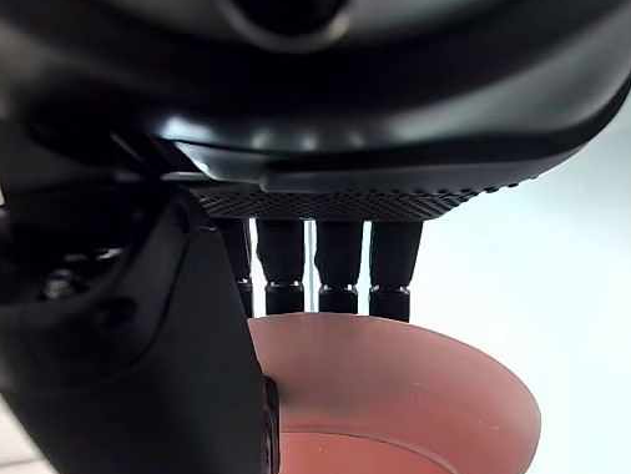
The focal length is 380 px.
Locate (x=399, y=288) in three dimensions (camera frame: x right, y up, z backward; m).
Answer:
(0.029, -0.018, -0.127)

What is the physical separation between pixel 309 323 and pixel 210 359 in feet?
0.15

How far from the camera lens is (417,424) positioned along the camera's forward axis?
9.9cm

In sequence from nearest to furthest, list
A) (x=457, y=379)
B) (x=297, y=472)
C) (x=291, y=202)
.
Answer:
(x=291, y=202), (x=457, y=379), (x=297, y=472)

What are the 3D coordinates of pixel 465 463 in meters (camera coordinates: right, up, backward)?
(0.044, -0.066, -0.104)

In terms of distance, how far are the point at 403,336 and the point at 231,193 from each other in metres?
0.06

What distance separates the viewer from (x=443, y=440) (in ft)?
0.33

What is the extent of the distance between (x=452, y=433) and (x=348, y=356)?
0.125ft

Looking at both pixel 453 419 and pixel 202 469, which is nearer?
pixel 202 469

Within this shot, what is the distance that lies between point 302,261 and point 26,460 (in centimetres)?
76.5

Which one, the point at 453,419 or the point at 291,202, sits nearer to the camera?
the point at 291,202

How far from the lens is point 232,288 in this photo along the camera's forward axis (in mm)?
67

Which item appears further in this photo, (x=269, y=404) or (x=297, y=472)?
(x=297, y=472)

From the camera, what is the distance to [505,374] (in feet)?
0.33

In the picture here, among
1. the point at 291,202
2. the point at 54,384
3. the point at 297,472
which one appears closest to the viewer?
the point at 54,384

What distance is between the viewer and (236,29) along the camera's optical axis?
4.4 centimetres

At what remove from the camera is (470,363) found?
0.326ft

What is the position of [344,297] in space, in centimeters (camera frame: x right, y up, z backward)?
(1.1, -2.4, -14.3)

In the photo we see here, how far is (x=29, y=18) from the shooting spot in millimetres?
41

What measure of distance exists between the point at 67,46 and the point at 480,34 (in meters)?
0.04

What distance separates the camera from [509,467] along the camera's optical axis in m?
0.10

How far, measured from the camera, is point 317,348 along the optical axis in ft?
0.32

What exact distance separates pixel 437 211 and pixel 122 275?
61 millimetres
